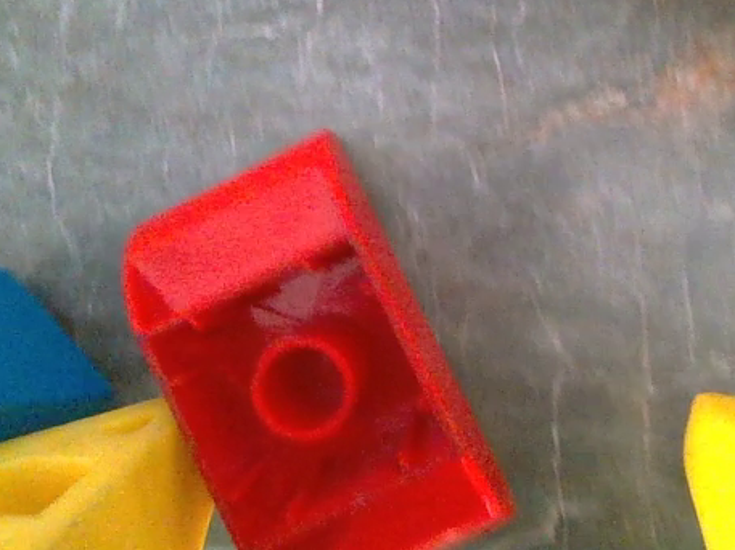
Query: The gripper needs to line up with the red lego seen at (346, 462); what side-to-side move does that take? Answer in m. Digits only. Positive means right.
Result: -0.014
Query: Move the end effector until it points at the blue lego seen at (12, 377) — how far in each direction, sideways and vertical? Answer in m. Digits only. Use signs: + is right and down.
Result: -0.061, -0.012
